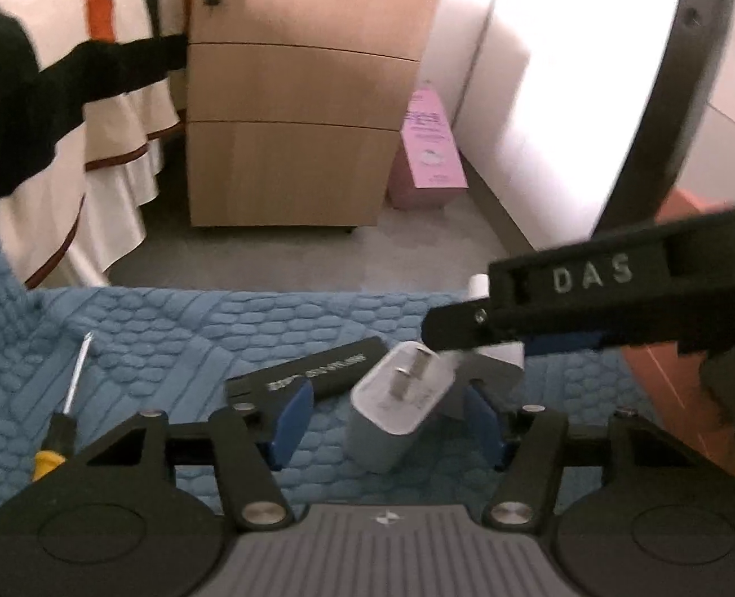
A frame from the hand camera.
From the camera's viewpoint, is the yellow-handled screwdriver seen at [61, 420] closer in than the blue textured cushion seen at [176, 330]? Yes.
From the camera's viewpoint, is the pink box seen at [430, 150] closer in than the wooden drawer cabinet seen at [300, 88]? No.
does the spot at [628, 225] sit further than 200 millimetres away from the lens Yes.
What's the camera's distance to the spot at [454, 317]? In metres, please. Around 0.156 metres.
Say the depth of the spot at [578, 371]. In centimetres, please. Around 23.5 centimetres.
